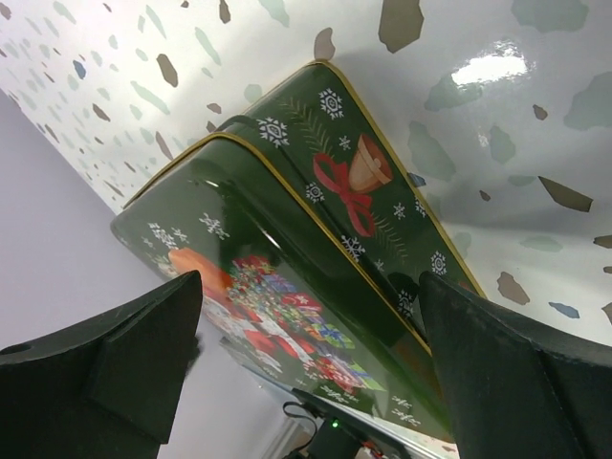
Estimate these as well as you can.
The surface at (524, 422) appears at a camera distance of 0.075 meters.
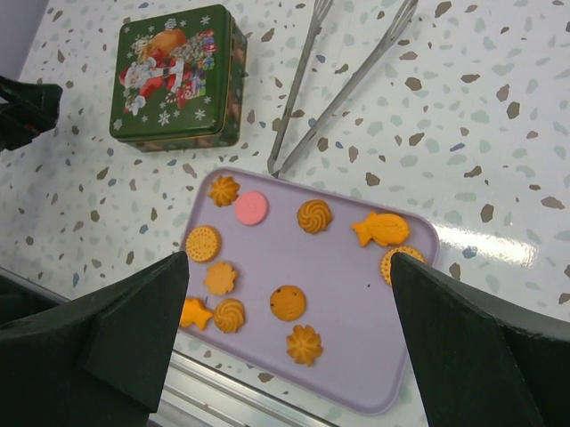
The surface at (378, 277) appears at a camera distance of 0.390 meters.
